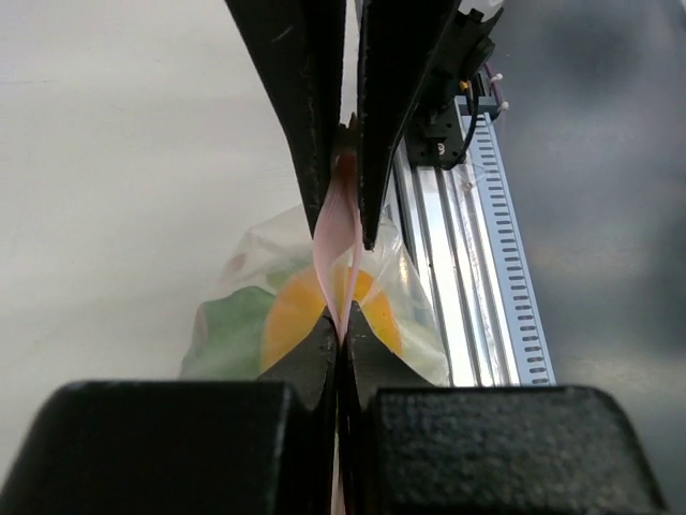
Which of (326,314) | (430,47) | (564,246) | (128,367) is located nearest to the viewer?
(430,47)

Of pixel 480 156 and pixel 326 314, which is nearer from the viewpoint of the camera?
pixel 326 314

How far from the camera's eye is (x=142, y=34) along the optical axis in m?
0.510

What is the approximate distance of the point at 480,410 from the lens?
3.3cm

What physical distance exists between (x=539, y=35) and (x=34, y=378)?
739mm

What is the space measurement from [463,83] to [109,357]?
0.502m

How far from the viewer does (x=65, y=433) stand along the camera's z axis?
3.2cm

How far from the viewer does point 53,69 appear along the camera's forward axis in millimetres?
478

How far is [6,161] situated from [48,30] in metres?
0.180

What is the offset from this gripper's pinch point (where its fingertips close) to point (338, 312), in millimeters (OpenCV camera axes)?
(-1, -2, -22)

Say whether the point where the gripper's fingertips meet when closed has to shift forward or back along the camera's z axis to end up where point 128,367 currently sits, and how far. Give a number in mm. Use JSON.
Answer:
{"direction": "forward", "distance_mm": 236}

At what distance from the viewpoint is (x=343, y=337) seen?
4.30 inches

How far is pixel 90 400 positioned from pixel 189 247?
0.421 metres

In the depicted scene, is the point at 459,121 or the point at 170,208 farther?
the point at 459,121

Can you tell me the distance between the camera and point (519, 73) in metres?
0.568

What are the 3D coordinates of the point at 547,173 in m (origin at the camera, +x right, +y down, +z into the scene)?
(0.249, -0.109, 0.518)

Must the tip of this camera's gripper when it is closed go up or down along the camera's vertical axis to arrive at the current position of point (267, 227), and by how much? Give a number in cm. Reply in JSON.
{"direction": "up", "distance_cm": 5.2}

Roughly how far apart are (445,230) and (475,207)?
0.161 ft

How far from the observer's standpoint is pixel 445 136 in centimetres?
49.6

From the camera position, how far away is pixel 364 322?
4.80 inches

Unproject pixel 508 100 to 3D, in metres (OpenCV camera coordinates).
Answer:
(0.214, -0.212, 0.549)

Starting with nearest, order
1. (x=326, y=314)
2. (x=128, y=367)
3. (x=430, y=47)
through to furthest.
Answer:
(x=430, y=47) → (x=326, y=314) → (x=128, y=367)

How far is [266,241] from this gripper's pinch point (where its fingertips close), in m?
0.293

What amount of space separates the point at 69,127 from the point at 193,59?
0.534 feet

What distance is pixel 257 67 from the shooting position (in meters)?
0.089

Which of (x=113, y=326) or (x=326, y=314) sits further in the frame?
(x=113, y=326)

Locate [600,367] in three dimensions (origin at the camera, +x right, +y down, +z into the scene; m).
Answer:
(0.272, 0.114, 0.445)
